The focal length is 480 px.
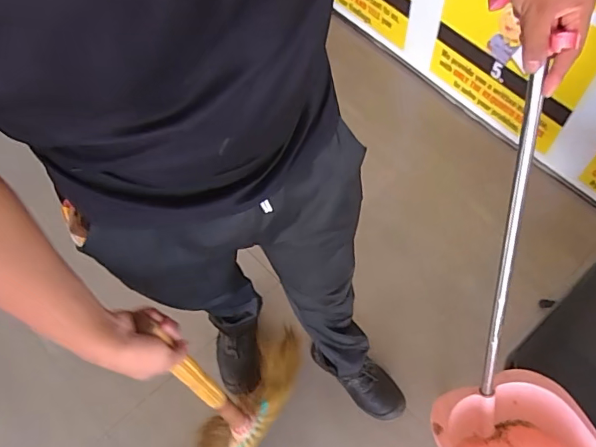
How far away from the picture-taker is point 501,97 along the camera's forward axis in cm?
151.9

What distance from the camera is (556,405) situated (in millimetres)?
727

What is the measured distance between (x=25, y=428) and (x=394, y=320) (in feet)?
3.58

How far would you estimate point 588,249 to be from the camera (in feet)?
4.50

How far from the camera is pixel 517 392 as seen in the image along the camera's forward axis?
762mm

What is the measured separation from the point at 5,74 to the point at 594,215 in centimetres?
156.2

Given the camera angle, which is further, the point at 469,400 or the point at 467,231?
the point at 467,231

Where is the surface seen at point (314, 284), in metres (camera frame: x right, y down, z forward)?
(0.032, 0.112, 0.868)

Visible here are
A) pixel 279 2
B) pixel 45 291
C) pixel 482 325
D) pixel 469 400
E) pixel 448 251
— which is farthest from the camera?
pixel 448 251

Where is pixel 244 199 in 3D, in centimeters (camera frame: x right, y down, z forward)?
(-6.2, -2.8, 58.4)

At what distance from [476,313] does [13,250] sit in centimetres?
119.2

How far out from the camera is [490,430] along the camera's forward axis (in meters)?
0.77

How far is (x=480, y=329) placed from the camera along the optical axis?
4.269 ft

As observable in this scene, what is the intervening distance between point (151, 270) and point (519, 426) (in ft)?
2.14

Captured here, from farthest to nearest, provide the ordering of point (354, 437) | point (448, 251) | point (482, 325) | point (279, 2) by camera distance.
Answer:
point (448, 251) > point (482, 325) > point (354, 437) > point (279, 2)

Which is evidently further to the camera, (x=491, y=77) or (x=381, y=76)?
(x=381, y=76)

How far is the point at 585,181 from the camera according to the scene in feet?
4.68

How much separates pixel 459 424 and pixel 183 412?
2.455 ft

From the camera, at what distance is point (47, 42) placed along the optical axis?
0.820 ft

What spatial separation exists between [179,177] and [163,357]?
0.752 feet

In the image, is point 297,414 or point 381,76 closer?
point 297,414

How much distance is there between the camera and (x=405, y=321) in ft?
4.49

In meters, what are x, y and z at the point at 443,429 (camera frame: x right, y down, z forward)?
(0.225, 0.319, 0.701)
